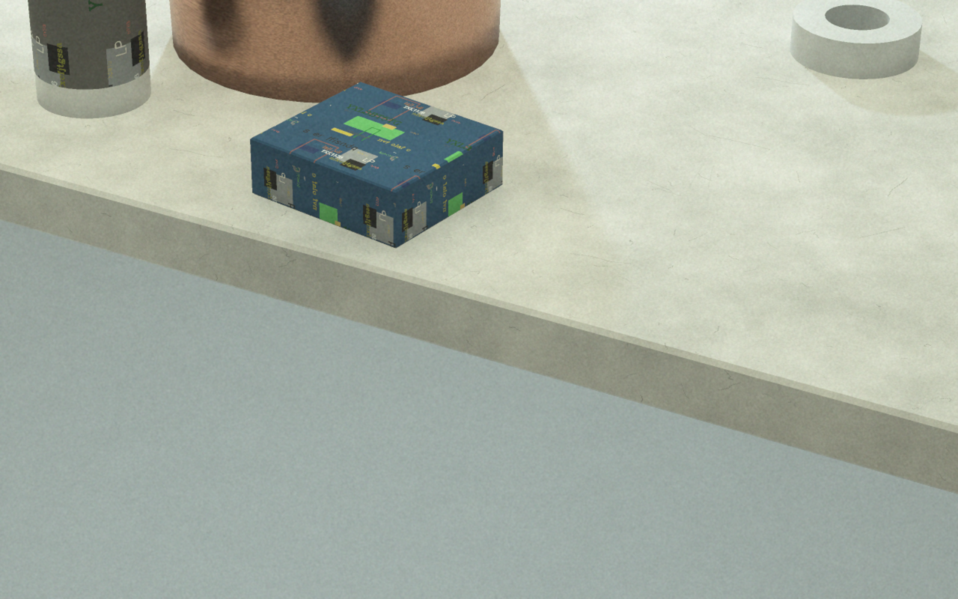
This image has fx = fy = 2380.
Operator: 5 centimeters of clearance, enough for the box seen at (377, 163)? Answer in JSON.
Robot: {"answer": false}
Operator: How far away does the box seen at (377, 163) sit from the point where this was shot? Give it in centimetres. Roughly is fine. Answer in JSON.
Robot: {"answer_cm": 102}
